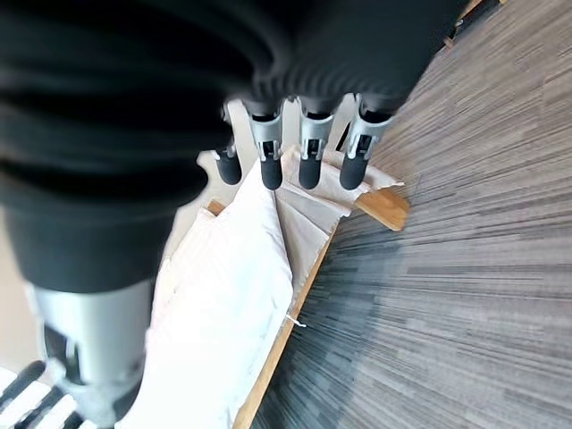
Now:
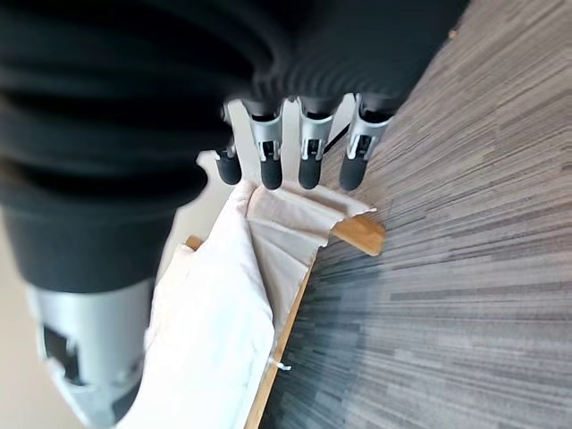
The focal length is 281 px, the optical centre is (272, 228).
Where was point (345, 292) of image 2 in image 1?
[362, 264]
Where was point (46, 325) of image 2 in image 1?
on the gripper
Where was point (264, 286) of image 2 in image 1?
[286, 248]
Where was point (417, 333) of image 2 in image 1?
[432, 305]
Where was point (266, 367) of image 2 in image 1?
[283, 323]
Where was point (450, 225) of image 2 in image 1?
[480, 203]
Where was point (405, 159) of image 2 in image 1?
[439, 133]
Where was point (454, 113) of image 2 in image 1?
[498, 86]
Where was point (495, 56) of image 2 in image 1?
[547, 28]
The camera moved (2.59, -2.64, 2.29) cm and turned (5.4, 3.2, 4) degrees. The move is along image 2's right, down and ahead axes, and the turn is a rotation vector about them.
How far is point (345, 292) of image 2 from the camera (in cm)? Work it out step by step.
Match in image 1: (362, 264)
Lens distortion: small
Corrected for the turn = (362, 264) rotated by (-5.4, -3.2, -4) degrees = (349, 285)
Parallax in y = 285 − 292 = -7 px, too small to triangulate
Depth ≈ 110.9 cm
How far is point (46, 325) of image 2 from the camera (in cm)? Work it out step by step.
Match in image 1: it moves with the camera, so can't triangulate
Depth ≈ 6.0 cm
